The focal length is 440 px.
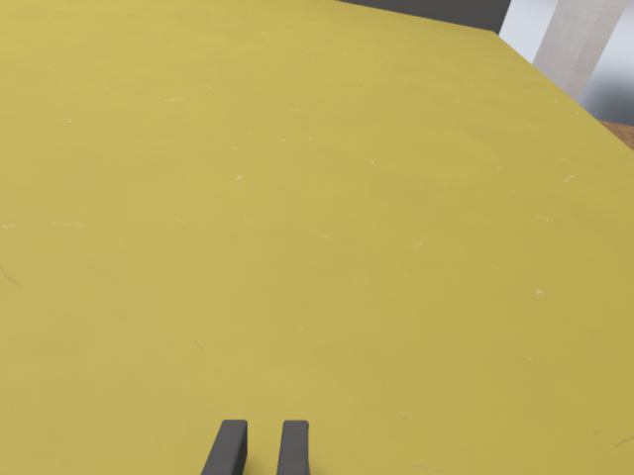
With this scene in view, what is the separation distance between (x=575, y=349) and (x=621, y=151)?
10.49 inches

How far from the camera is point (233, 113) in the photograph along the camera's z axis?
0.931 feet

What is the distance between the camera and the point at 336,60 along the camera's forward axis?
1.455 feet

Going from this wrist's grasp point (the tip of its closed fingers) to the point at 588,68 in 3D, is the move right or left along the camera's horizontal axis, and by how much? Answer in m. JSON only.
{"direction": "right", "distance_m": 0.967}

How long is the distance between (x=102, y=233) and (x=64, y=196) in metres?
0.031

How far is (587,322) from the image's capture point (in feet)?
0.547

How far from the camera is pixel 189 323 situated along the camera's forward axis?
0.136 metres

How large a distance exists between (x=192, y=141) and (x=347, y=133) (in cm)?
10.0

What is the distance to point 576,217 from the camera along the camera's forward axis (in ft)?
0.782

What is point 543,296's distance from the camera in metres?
0.176

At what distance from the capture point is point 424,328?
15.0 centimetres

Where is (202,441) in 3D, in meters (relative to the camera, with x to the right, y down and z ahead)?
(-0.028, 0.050, 0.106)

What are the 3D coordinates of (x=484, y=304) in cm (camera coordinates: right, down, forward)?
(6.3, 2.5, 16.6)

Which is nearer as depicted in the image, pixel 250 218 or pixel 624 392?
pixel 624 392

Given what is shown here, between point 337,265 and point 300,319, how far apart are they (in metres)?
0.033

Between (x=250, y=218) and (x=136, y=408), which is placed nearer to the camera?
(x=136, y=408)

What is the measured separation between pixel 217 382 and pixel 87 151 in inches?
5.88

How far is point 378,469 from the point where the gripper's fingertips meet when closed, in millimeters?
30

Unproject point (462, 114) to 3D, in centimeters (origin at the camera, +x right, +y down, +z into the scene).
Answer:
(11.9, -10.1, 36.1)

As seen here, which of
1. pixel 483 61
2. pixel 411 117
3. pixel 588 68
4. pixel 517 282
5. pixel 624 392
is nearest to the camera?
pixel 624 392

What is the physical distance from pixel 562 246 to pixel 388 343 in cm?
12.0

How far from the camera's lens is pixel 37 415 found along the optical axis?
10.5cm

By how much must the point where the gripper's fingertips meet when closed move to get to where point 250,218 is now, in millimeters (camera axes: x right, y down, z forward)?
(-17, -54, 88)

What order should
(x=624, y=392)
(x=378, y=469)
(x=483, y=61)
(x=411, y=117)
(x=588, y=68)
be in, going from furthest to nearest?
(x=588, y=68) > (x=483, y=61) > (x=411, y=117) > (x=624, y=392) > (x=378, y=469)

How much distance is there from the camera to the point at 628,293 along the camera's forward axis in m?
0.187
